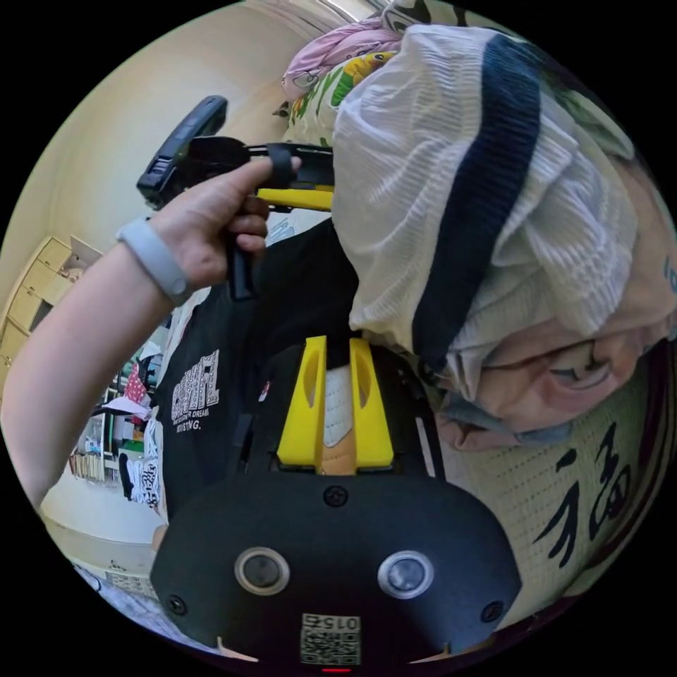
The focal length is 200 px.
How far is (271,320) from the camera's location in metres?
0.259

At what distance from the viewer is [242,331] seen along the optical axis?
11.75 inches

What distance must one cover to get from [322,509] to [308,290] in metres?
0.222

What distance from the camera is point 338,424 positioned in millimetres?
166

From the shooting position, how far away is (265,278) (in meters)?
0.307

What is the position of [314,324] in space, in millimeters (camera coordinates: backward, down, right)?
(-208, -20, -27)

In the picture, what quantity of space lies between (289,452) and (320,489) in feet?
0.062

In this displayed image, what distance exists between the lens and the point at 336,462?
154 mm

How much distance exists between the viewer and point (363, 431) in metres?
0.068

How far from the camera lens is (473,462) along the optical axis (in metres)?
0.102

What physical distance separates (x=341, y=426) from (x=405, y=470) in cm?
11.5

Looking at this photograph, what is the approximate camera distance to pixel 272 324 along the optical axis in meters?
0.255

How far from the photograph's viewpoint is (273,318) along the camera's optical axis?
0.844 feet

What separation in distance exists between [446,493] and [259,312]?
30.0 centimetres

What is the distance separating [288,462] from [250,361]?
232 mm

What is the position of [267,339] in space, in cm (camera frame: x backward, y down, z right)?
(-25.1, -0.5, -9.5)

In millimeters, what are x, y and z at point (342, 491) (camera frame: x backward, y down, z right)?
(-46, 41, 1)
